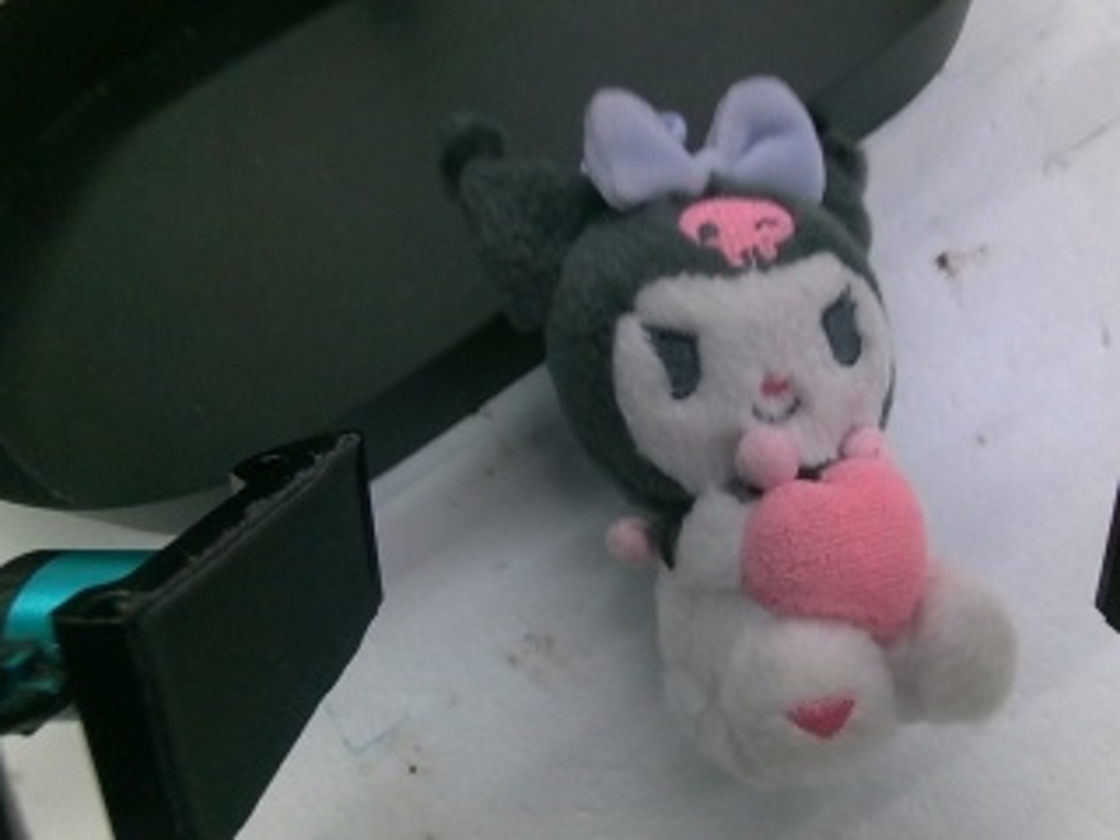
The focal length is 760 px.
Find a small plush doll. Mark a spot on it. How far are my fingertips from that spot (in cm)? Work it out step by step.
Where the fingertips would meet: pixel (726, 470), depth ≈ 11.4 cm
Small plush doll: pixel (673, 253), depth ≈ 12.2 cm
Forward = object depth - fingertip depth = 12.2 - 11.4 = 0.8 cm
Right of the fingertips ≈ -0.8 cm
Down from the fingertips ≈ -3.4 cm
Total distance = √(forward² + right² + down²) = √(0.8² + (-0.8)² + (-3.4)²) = 3.6 cm
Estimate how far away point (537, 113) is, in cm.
20.3
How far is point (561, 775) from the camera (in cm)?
15.0
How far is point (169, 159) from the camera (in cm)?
20.6
